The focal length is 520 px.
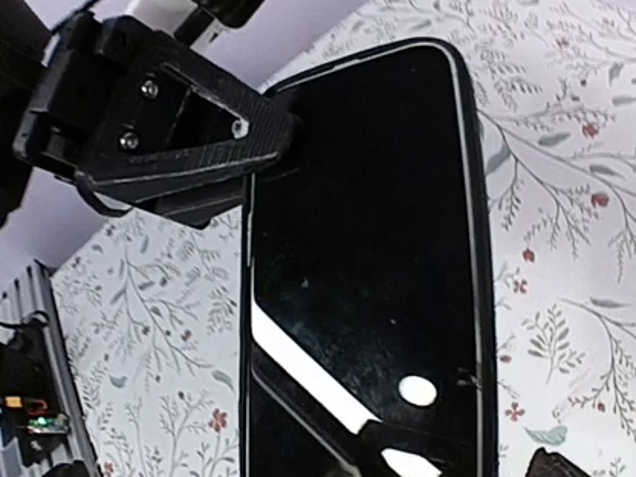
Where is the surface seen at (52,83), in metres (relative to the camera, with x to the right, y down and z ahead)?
(-0.099, -0.058, 0.172)

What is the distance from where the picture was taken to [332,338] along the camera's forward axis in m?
0.136

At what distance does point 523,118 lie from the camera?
44.1 centimetres

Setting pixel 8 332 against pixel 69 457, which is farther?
pixel 8 332

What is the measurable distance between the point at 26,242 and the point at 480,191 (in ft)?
2.334

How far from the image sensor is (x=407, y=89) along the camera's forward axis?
0.141 metres

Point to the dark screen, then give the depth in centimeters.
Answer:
(367, 309), 13.2 centimeters

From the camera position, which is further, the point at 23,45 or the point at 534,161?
the point at 534,161

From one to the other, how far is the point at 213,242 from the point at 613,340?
38.3 centimetres

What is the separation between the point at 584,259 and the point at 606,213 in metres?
0.044

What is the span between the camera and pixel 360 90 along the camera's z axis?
149mm

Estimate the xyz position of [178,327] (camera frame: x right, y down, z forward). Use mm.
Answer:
(-134, 86, 483)

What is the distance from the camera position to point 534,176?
403mm

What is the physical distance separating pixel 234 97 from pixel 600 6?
1.633 ft

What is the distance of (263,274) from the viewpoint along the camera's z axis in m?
0.153

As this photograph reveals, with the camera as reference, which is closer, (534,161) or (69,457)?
(534,161)

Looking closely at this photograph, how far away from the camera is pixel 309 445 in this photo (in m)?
0.133

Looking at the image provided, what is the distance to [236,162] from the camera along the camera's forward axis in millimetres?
163
